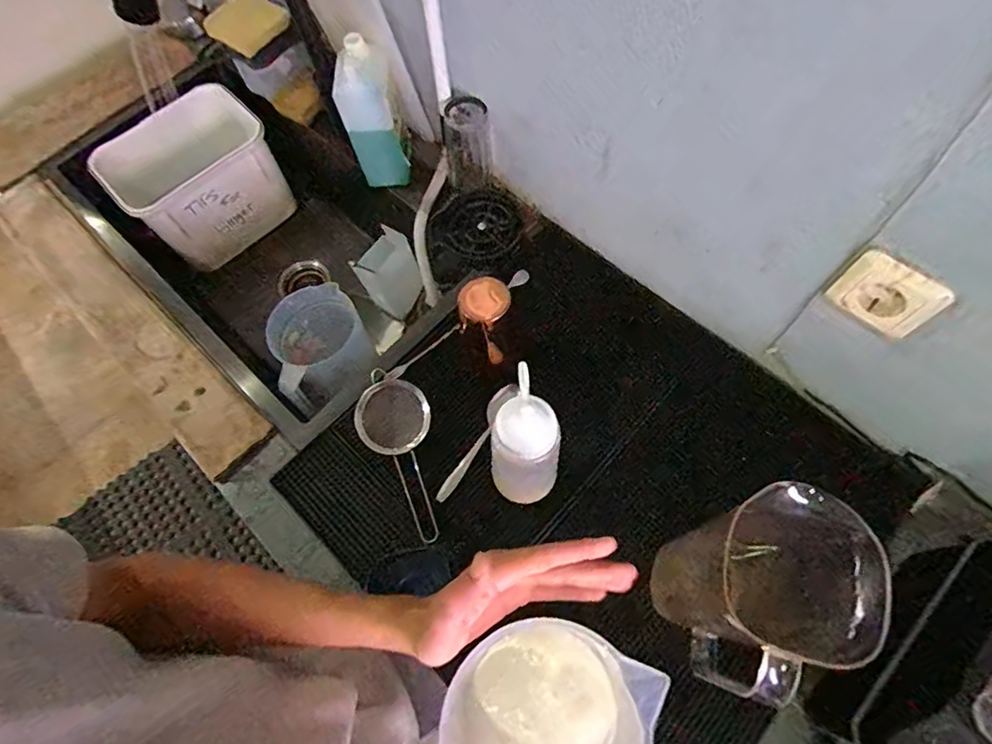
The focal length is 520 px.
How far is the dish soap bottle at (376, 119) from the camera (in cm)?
76.8
